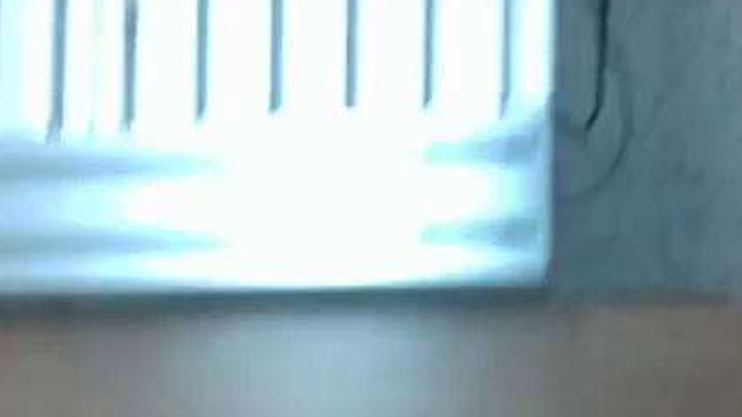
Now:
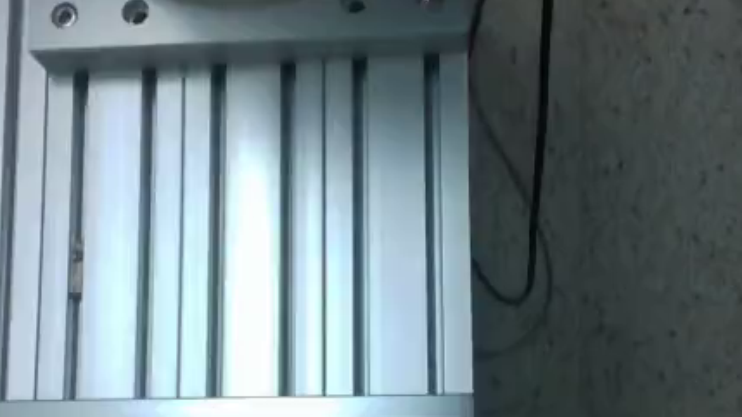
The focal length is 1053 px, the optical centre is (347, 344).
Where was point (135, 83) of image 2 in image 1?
out of view
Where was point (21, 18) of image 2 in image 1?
out of view
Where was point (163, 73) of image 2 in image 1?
out of view
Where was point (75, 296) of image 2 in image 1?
[132, 26]
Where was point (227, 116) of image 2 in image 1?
out of view
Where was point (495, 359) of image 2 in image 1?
[567, 204]
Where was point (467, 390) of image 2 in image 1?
[541, 111]
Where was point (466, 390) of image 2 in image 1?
[539, 111]
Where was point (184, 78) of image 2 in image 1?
out of view
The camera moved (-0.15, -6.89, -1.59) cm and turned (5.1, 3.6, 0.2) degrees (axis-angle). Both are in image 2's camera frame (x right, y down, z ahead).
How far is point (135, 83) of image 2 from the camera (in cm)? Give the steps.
Match in image 1: out of view, so can't triangulate
Depth by eye ≈ 45.6 cm
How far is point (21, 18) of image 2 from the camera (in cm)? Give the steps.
Match in image 1: out of view, so can't triangulate
Depth by eye ≈ 47.0 cm
